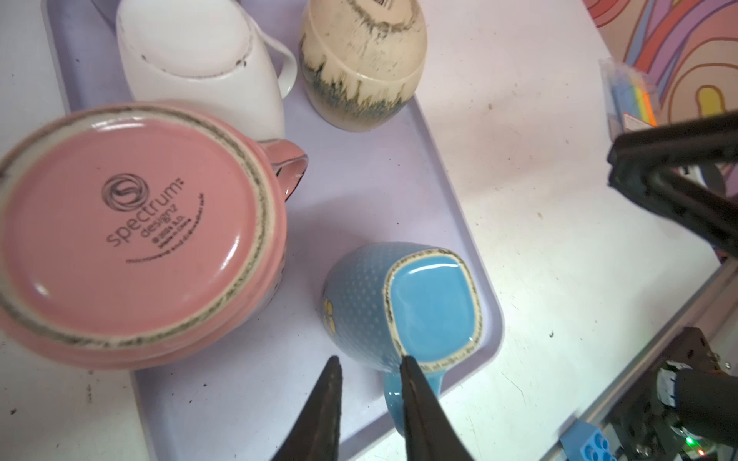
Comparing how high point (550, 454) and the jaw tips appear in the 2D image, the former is lower.
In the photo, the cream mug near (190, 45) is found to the left of the gripper.
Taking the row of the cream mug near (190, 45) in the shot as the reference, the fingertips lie below it.
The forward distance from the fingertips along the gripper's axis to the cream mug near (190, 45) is 0.07 m.
